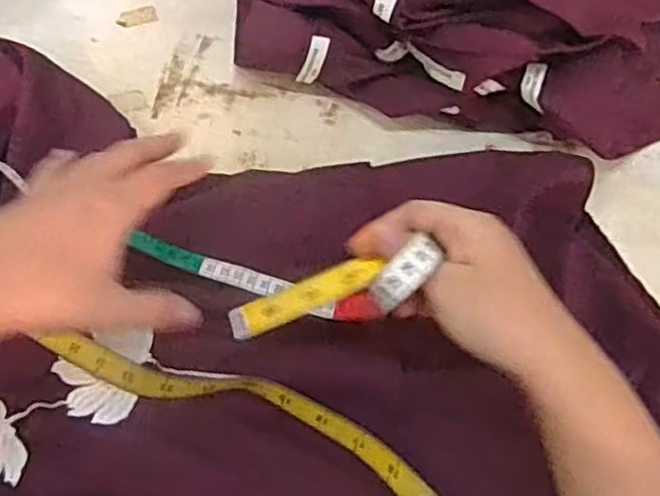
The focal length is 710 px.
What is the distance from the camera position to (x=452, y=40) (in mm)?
574

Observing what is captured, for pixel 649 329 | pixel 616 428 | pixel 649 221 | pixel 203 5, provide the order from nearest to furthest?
pixel 616 428, pixel 649 329, pixel 649 221, pixel 203 5

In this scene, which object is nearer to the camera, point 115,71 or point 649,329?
point 649,329

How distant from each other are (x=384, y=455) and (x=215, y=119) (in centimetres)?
31.3

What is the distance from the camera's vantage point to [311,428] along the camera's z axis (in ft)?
1.465

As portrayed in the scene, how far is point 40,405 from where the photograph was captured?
1.366 ft

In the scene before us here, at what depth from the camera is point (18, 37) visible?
603 mm

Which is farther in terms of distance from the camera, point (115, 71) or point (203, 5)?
point (203, 5)

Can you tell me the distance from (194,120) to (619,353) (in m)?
0.371

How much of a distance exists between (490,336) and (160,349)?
0.222 meters

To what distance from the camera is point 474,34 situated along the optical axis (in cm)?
57.5

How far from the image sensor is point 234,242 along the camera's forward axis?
1.682 ft

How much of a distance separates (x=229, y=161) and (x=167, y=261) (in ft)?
0.413

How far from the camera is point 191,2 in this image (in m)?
0.701

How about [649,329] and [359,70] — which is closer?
[649,329]

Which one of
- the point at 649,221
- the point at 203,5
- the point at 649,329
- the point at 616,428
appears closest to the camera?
the point at 616,428

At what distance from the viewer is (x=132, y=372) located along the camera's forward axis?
0.430 meters

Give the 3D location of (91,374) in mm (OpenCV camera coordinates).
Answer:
(-151, 79, 442)

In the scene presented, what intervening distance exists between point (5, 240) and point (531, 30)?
453 millimetres

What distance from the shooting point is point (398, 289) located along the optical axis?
0.364m

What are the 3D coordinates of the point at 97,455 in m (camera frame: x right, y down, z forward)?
(-0.133, 0.117, 0.402)

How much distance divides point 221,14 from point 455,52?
0.252 meters

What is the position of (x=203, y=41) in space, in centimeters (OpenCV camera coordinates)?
(-12.3, -19.9, 66.0)
